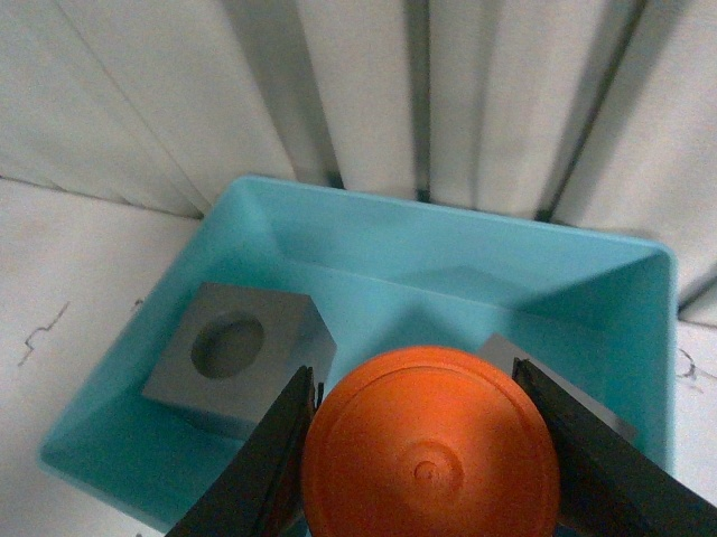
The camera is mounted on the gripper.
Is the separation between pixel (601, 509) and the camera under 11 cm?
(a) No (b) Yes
b
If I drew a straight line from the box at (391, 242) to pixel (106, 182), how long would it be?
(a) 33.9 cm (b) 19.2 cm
a
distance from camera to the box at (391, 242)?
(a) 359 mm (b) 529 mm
a
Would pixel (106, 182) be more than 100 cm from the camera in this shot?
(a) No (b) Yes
a
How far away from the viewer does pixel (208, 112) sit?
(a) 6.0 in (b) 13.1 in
b
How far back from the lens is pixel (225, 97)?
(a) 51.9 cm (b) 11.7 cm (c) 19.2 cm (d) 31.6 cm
d
